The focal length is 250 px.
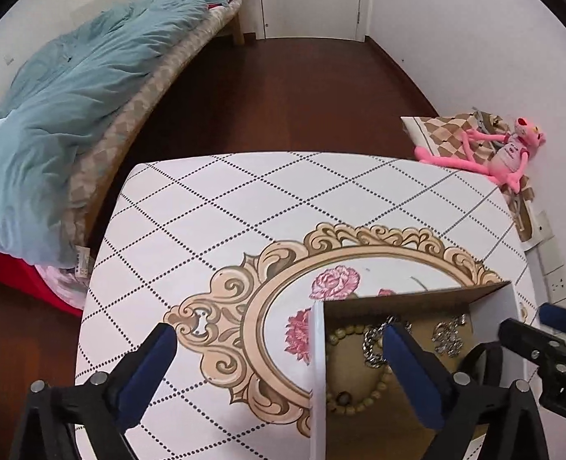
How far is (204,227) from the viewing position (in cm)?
25.9

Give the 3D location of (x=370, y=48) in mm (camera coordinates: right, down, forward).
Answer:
(723, -1527, 1617)

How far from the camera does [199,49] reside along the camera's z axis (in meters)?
0.74

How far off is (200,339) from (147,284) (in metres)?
0.08

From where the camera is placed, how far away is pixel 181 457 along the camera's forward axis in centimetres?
14.1

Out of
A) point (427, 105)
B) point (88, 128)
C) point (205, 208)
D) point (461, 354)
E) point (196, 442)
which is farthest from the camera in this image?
point (427, 105)

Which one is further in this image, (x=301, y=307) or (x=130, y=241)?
(x=130, y=241)

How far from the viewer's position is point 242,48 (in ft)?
5.24

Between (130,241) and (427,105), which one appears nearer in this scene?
(130,241)

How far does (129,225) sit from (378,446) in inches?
13.76

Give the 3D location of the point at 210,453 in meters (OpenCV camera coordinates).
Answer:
(-0.062, 0.189, 0.146)

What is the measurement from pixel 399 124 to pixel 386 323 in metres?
1.13

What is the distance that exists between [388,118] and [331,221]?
3.528 ft

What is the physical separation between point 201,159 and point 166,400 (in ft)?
0.93

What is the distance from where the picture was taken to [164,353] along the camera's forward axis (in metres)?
0.09

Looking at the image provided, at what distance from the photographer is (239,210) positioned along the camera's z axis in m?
0.27

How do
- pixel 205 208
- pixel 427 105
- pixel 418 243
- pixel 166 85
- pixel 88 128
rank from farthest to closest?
pixel 427 105 → pixel 166 85 → pixel 88 128 → pixel 205 208 → pixel 418 243

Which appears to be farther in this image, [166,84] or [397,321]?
[166,84]

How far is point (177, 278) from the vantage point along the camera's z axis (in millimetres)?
230

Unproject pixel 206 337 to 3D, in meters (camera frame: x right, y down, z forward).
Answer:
(-0.067, 0.094, 0.201)

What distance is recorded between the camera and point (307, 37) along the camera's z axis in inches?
67.32

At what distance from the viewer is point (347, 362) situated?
0.19 m

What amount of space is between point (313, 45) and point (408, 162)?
1.90m
